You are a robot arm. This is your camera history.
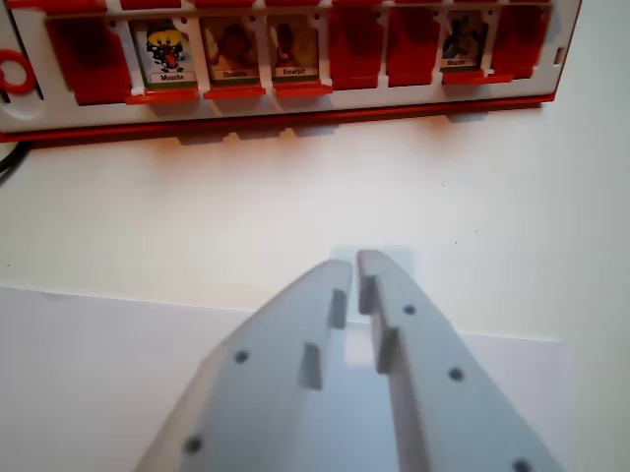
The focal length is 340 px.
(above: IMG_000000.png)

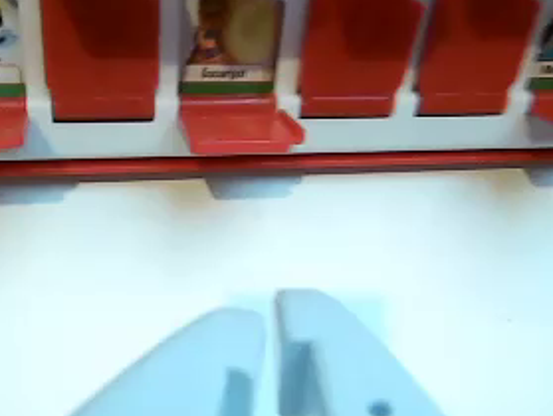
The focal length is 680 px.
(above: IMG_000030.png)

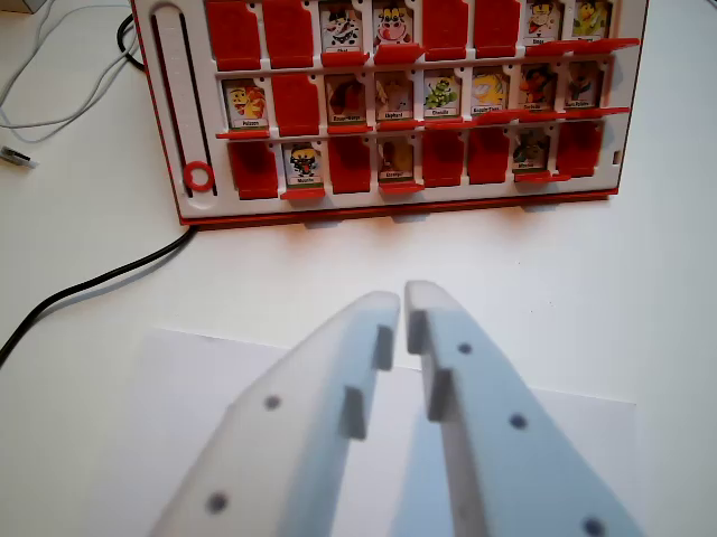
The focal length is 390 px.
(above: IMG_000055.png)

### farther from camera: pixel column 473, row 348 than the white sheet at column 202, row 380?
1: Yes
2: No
2

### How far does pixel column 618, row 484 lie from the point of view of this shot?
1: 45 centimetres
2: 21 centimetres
2

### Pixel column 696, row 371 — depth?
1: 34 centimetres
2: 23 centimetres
2

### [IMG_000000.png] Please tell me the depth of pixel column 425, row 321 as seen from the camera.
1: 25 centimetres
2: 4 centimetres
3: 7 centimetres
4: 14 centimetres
3

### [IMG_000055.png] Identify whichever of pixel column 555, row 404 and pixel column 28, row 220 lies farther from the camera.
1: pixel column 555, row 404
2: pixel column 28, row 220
2

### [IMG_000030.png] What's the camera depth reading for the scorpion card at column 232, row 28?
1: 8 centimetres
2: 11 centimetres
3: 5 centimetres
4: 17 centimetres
4

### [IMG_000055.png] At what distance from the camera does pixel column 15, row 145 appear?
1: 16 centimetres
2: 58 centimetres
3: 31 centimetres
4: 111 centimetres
3

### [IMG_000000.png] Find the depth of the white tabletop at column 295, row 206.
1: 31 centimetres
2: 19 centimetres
2

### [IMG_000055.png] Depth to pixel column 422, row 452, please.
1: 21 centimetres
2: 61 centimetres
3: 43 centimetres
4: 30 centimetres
1

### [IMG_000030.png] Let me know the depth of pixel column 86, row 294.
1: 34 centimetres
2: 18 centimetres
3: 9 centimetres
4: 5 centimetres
2

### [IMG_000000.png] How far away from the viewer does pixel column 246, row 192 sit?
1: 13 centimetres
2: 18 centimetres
2

